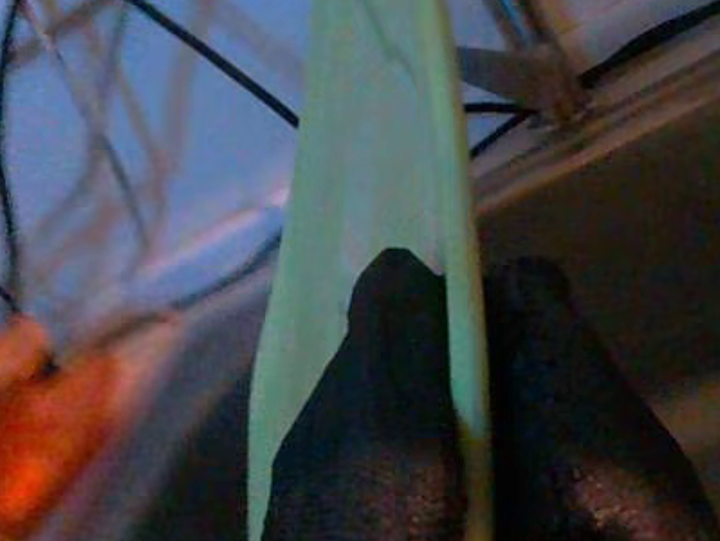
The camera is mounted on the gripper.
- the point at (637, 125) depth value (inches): 14.3
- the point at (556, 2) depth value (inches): 17.0
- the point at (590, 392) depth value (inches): 2.5
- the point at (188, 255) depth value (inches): 20.7
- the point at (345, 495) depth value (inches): 2.3
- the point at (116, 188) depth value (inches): 20.0
